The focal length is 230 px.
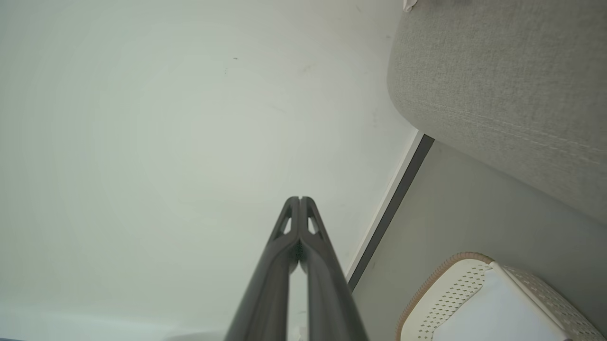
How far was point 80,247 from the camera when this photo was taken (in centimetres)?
73.2

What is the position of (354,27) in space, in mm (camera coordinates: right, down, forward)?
(124, -379, 540)

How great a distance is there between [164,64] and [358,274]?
0.93 m

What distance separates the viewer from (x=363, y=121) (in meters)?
0.65

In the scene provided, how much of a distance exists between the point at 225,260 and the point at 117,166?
443 millimetres

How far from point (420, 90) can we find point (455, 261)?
0.30 metres

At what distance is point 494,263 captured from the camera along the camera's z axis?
0.33 m

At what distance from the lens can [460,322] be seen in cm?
45.6

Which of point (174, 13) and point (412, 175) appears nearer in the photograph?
point (174, 13)

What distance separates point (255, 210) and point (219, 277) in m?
0.33

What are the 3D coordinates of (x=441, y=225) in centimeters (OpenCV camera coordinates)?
(37.2, 10.1, 61.2)

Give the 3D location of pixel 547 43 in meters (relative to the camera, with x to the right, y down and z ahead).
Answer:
(0.157, -0.093, 0.137)

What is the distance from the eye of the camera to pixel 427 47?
0.25 m

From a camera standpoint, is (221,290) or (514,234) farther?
(221,290)

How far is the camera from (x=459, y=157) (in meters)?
0.59

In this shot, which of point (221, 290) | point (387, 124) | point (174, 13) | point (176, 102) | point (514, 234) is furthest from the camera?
point (221, 290)

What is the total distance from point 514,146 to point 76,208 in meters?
0.98

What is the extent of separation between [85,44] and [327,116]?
586 mm

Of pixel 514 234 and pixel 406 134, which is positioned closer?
pixel 514 234

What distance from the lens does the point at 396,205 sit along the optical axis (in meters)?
0.80

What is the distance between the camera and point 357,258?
0.88 m

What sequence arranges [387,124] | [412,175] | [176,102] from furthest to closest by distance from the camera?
[412,175]
[387,124]
[176,102]

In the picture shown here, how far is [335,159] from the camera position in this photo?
0.69m
